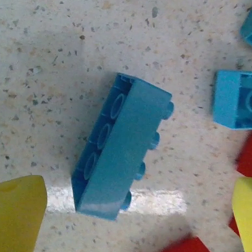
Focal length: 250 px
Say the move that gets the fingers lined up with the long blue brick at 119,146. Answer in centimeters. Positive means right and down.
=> [-0.8, -0.5]
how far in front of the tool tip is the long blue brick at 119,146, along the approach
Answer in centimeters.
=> 1.9
